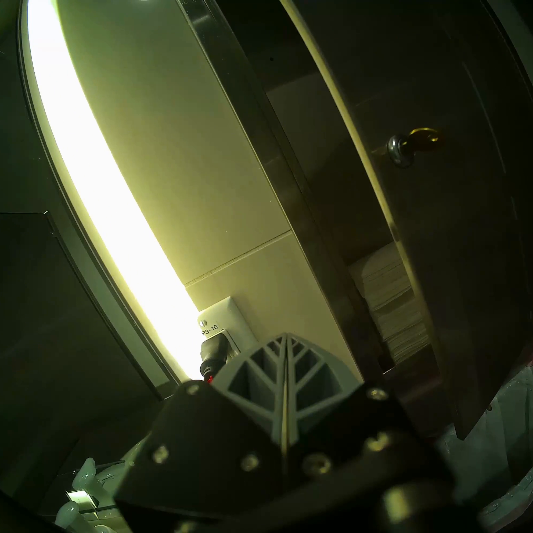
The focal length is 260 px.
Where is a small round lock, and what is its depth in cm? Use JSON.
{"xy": [397, 147], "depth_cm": 15.3}
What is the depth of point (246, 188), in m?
0.249
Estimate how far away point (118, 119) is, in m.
0.219
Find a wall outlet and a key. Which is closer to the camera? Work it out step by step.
Wall outlet: at (226, 327), depth ~ 26.3 cm
Key: at (423, 137), depth ~ 14.0 cm
Depths: 14.0 < 26.3
Closer to the camera: key
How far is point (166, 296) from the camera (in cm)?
25.2
